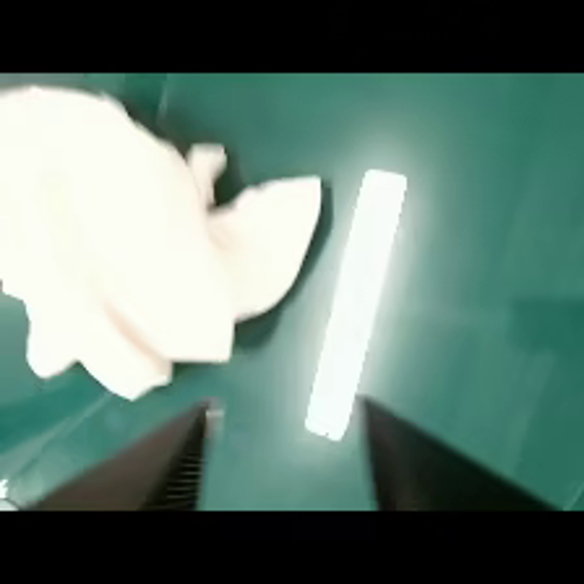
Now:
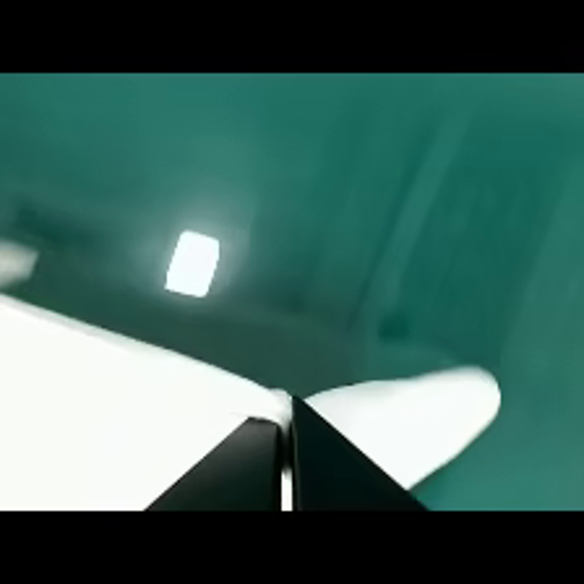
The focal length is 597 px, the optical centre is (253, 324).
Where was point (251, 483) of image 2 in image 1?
on the gripper
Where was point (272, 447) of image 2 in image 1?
on the gripper
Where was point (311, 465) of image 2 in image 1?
on the gripper
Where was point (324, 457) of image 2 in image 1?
on the gripper
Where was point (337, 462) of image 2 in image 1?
on the gripper
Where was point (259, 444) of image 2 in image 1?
on the gripper
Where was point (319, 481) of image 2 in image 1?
on the gripper
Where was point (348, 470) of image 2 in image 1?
on the gripper
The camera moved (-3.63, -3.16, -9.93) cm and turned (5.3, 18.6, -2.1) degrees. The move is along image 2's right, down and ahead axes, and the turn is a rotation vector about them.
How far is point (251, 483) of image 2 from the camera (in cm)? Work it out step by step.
Same point in image 1: it moves with the camera, so can't triangulate
Depth by eye ≈ 11.4 cm
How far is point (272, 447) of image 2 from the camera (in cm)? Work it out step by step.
Same point in image 1: it moves with the camera, so can't triangulate
Depth by eye ≈ 13.3 cm
